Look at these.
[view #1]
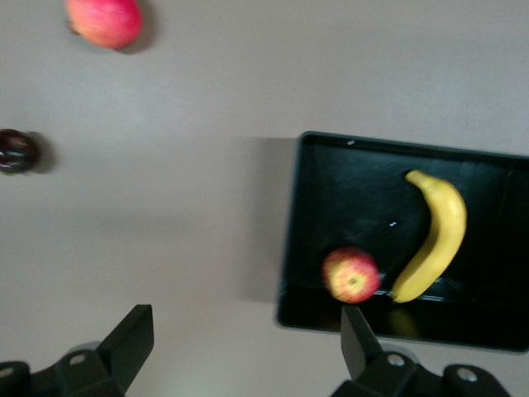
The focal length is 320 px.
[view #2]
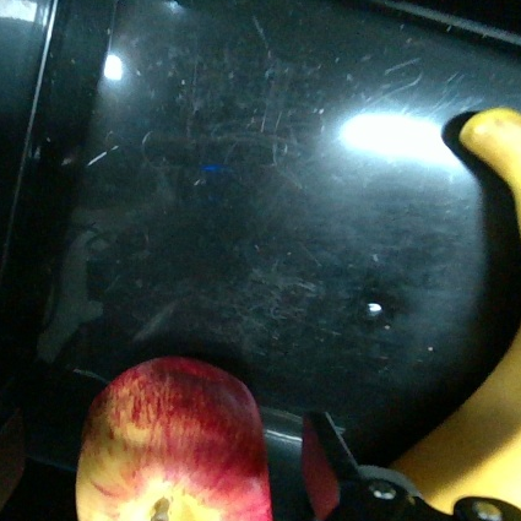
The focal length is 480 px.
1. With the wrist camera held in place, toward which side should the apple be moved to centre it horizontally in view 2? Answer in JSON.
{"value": "right"}
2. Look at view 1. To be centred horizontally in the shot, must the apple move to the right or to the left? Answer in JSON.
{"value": "left"}
